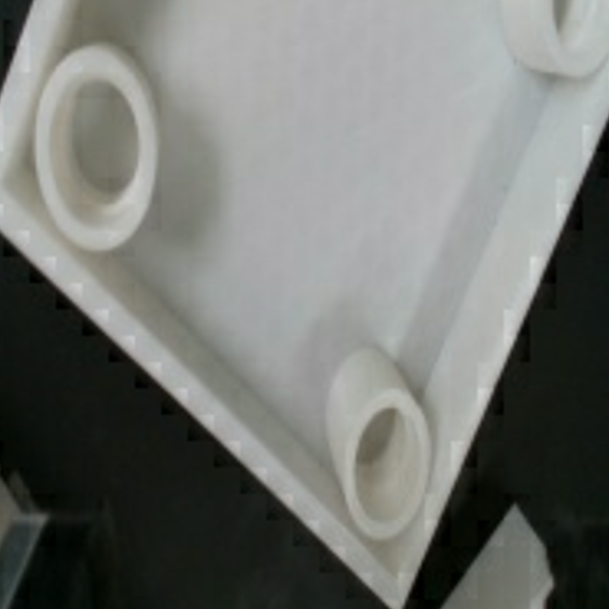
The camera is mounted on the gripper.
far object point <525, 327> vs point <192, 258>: point <525, 327>
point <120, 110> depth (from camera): 16.8 cm
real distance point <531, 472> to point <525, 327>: 3.9 cm
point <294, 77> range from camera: 18.1 cm
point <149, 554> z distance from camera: 19.7 cm
